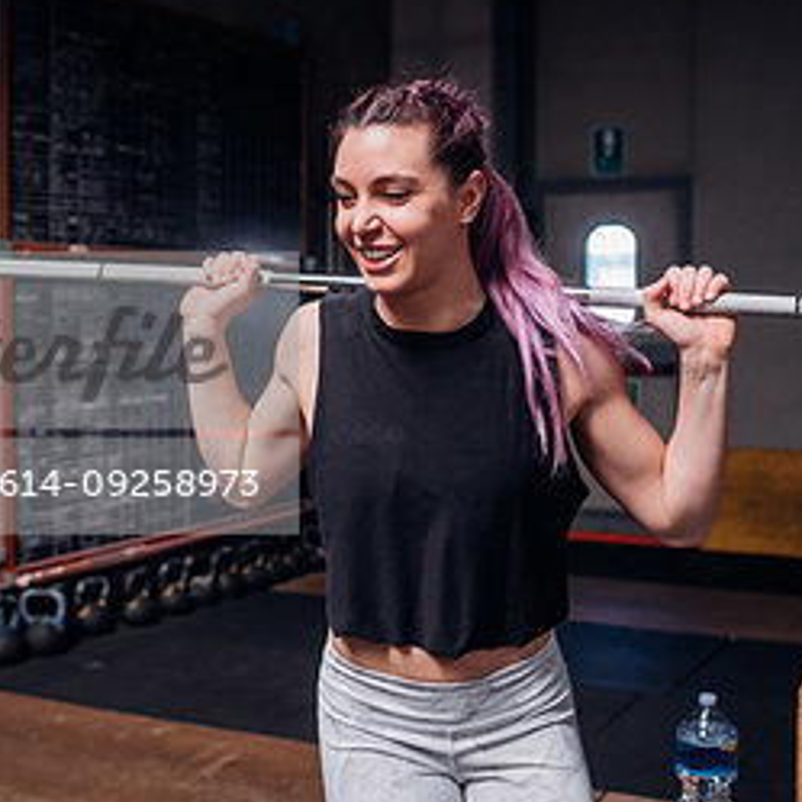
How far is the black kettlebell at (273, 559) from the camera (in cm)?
557.0
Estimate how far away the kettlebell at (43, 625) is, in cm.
442.2
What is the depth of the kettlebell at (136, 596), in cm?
482.2
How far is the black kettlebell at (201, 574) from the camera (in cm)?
511.3
